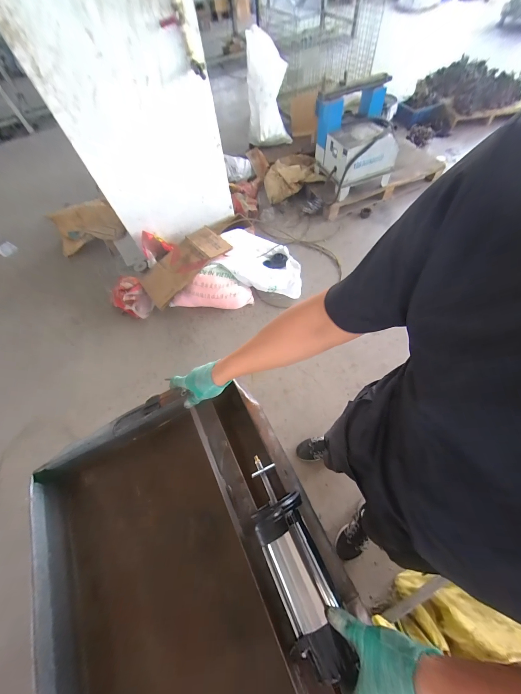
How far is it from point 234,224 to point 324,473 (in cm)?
182.6

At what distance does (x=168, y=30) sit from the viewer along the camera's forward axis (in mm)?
1082

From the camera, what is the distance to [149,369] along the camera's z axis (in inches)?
61.17

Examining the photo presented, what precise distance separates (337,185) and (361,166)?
8.14 inches

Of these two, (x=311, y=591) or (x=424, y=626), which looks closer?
(x=311, y=591)

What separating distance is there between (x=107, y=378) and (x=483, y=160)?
176.1 cm

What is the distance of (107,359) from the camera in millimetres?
1560

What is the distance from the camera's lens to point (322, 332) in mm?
414

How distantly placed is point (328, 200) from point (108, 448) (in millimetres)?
2198

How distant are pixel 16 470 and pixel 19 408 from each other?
0.331 meters

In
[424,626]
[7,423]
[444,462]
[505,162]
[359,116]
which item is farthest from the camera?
[359,116]

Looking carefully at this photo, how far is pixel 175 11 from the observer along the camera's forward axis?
1.051 meters

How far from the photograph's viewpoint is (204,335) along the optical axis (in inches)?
67.53

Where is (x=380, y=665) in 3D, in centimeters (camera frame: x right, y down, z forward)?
(15.0, 39.9, 30.0)

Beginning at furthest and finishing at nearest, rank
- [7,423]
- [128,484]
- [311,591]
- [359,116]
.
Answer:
[359,116] → [7,423] → [128,484] → [311,591]

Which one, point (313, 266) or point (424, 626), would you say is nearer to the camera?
point (424, 626)

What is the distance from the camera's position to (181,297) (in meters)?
1.638

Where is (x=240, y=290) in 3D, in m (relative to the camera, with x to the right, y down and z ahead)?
(-0.137, -0.384, 1.668)

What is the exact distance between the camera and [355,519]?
1095mm

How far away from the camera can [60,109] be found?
1149mm

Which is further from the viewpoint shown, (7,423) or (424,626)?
(7,423)

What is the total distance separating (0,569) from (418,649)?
185.8 centimetres

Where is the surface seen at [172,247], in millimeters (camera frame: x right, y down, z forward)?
(-624, -708, 1748)
